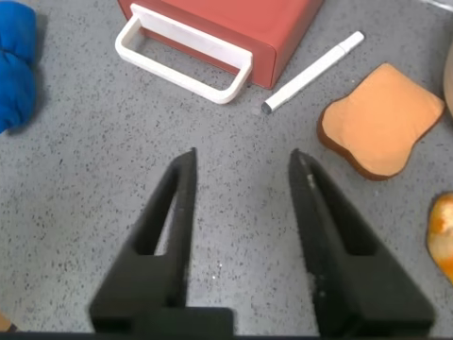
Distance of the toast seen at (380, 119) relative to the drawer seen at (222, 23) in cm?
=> 18 cm.
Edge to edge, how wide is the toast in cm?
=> 8 cm.
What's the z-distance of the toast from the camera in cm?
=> 31 cm.
